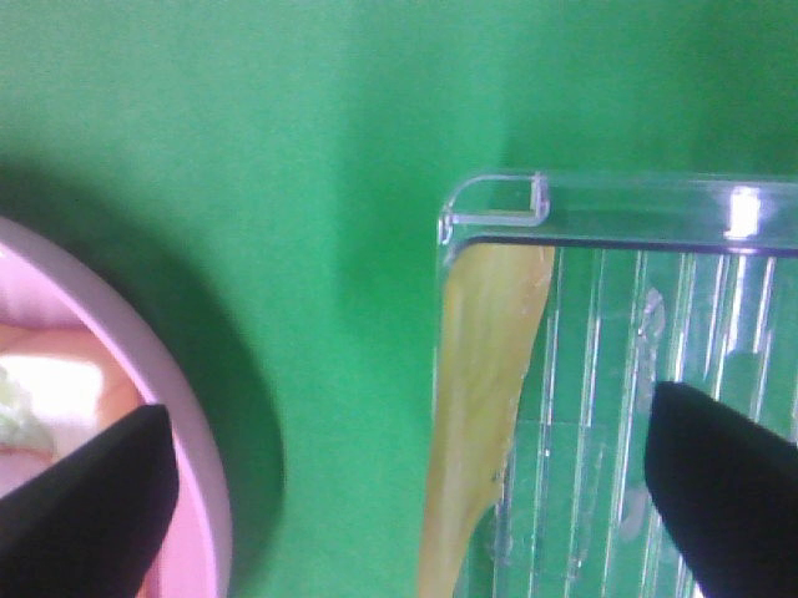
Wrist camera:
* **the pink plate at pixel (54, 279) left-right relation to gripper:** left
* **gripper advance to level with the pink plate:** 5.8 cm
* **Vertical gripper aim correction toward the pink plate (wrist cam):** up
